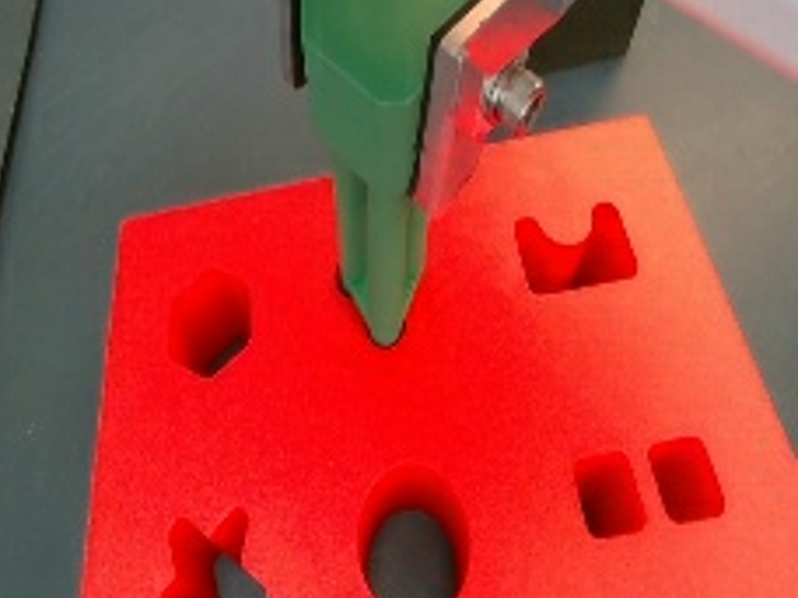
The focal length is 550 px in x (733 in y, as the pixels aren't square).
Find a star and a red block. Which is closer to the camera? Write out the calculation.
Star: at (211, 585), depth ~ 20.6 cm
Red block: at (551, 403), depth ~ 18.4 cm
Compare the depths: 18.4 < 20.6
Closer to the camera: red block
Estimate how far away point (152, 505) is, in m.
0.18
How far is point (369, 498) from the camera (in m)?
0.18
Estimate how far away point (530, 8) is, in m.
0.10
